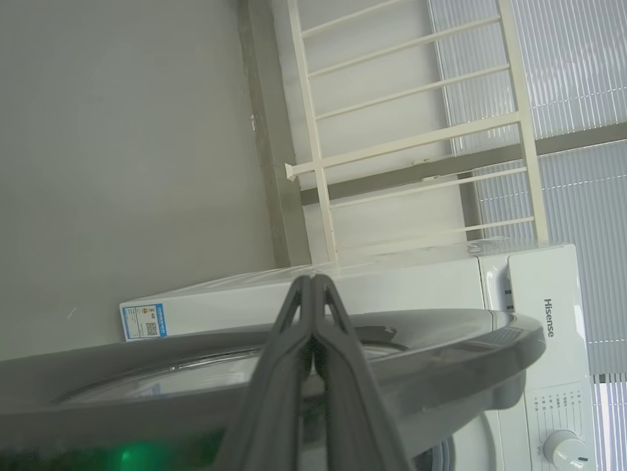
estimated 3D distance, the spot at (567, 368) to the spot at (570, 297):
6.7 centimetres
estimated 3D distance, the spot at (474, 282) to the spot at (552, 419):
15.0 centimetres
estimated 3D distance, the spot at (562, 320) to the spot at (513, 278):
6.0 centimetres
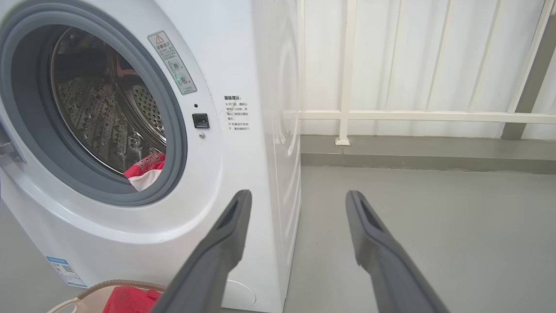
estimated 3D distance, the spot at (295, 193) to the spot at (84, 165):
50.5 centimetres
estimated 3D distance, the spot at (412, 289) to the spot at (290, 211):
55.6 centimetres
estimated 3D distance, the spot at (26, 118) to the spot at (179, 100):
32.4 centimetres
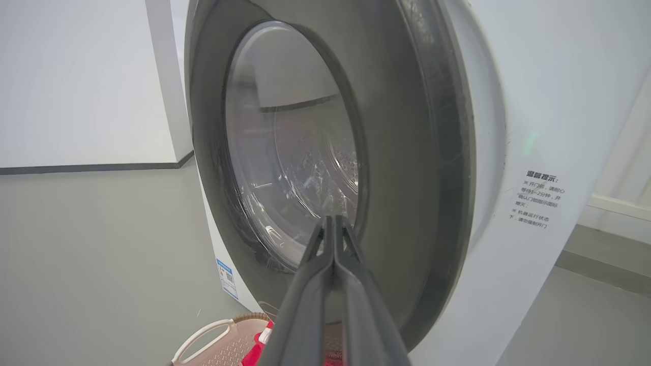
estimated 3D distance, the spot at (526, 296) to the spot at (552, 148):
14.5 centimetres
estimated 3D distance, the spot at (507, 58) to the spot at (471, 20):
4.4 centimetres
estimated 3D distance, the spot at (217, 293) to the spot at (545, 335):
89.5 centimetres
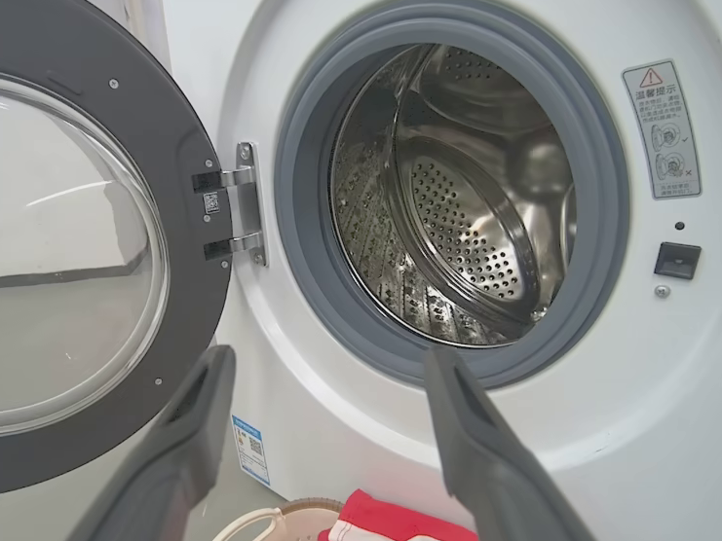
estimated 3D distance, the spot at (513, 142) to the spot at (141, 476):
74.4 centimetres
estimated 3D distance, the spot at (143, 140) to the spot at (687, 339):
47.6 centimetres
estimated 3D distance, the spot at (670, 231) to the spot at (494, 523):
32.2 centimetres
